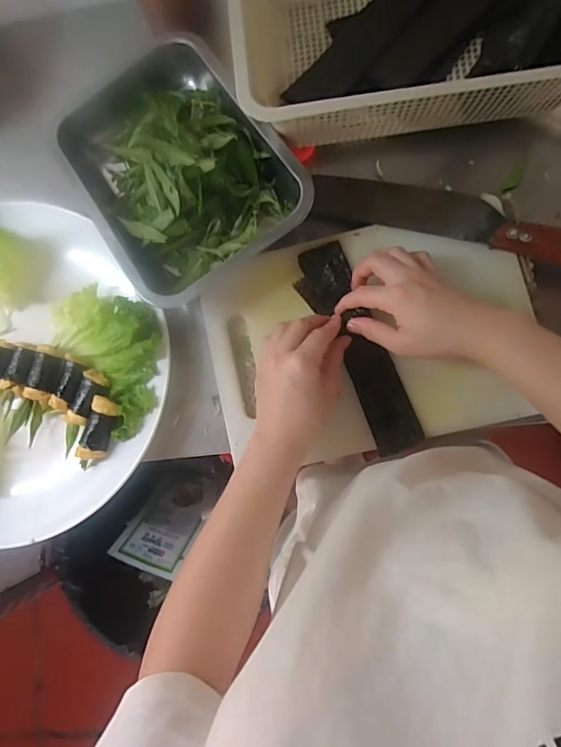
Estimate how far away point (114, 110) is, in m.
0.433
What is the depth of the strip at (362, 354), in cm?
44.3
